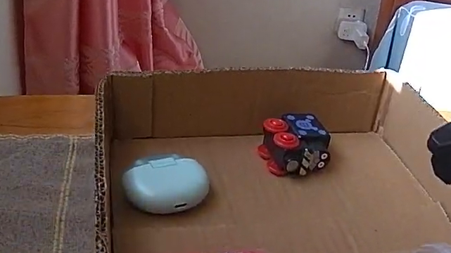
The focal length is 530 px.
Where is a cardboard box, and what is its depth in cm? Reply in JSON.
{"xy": [378, 200], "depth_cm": 37.7}
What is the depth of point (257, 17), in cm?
149.2
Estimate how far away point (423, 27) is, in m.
1.169
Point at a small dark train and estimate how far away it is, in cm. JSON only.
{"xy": [296, 140], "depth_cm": 38.6}
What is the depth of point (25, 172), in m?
0.398
